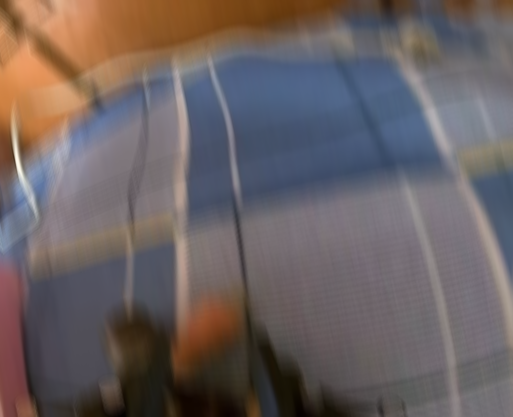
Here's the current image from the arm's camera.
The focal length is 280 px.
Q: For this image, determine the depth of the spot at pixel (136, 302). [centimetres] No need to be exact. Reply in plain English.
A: Looks like 15 centimeters.
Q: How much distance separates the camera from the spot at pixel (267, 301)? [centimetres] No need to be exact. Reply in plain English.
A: About 13 centimeters.
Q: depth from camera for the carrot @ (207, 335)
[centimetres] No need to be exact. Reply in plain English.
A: Roughly 12 centimeters.
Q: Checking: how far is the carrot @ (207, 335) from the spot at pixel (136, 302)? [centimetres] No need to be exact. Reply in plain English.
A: It comes to 6 centimeters.
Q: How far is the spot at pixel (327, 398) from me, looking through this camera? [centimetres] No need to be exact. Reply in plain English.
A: It's about 7 centimeters away.
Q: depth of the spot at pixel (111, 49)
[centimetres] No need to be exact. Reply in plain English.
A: Estimated at 26 centimeters.
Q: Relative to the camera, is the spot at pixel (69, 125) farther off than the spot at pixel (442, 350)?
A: yes
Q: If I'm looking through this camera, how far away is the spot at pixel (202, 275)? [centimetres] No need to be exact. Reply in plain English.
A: That's 14 centimeters.
